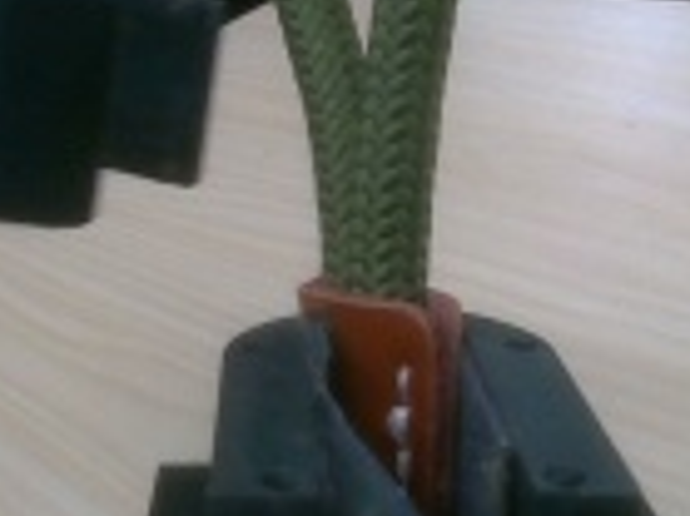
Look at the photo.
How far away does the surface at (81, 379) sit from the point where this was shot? 367mm
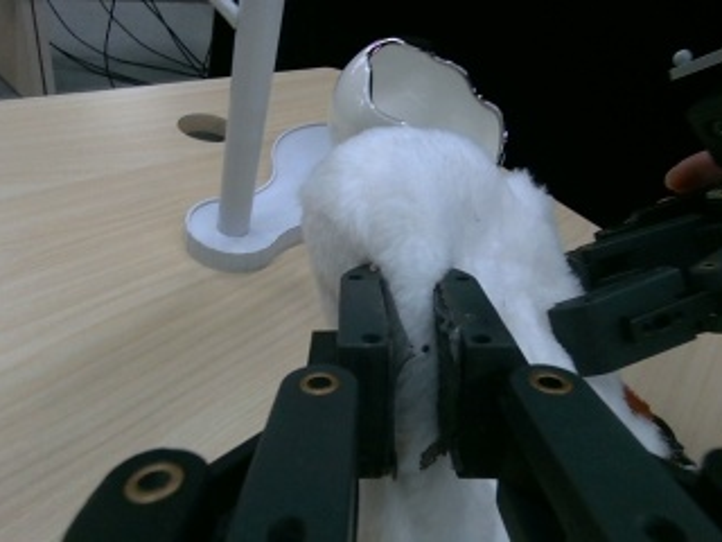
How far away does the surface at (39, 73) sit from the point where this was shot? 1429mm
